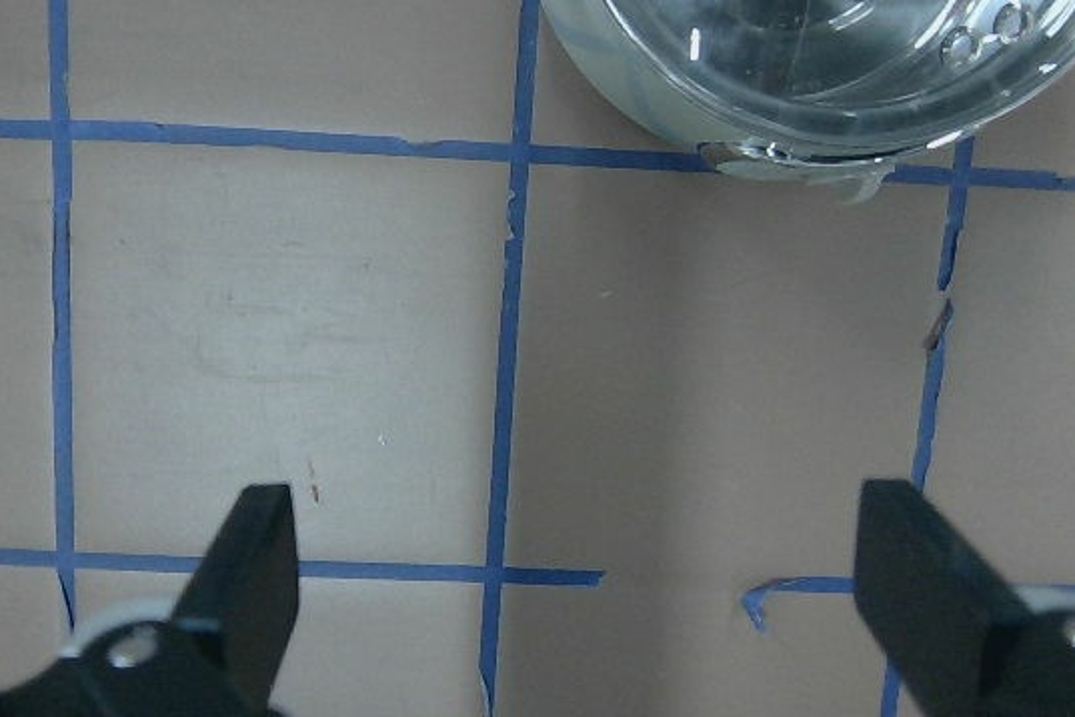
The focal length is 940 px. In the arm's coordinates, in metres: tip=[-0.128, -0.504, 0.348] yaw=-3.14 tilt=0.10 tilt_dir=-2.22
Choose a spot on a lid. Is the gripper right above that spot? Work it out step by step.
Lid: at (831, 19)
Going straight down, the gripper lands at: (504, 271)
Offset right in the image: about 0.154 m
Offset up in the image: about 0.124 m
Image right, in the arm's axes = (cos(yaw), sin(yaw)) = (cos(-3.14), sin(-3.14)) = (-1.000, -0.002)
Image up, in the arm's axes = (-sin(yaw), cos(yaw)) = (0.002, -1.000)
Move = offset right * image right + offset up * image up = 0.154 * (-1.000, -0.002) + 0.124 * (0.002, -1.000) = (-0.154, -0.124) m
Goal = tip + move = (-0.128, -0.504) + (-0.154, -0.124) = (-0.282, -0.628) m
Length of the move = sqrt((-0.154)^2 + (-0.124)^2) = 0.198 m
Lined up (within 0.02 m)? 0.198 >= 0.02, so no
